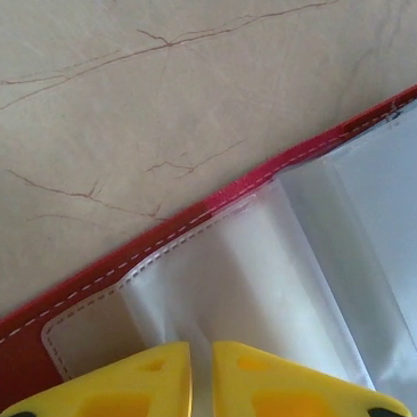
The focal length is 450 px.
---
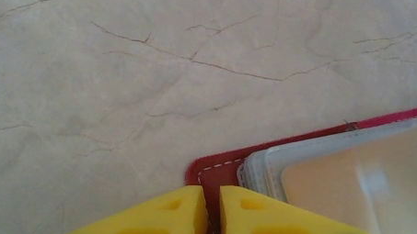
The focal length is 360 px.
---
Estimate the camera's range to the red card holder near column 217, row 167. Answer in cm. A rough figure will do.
10

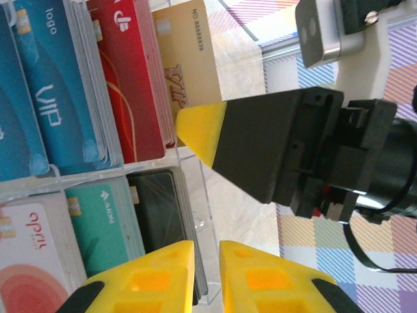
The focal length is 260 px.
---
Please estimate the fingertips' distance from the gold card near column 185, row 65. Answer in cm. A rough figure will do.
11

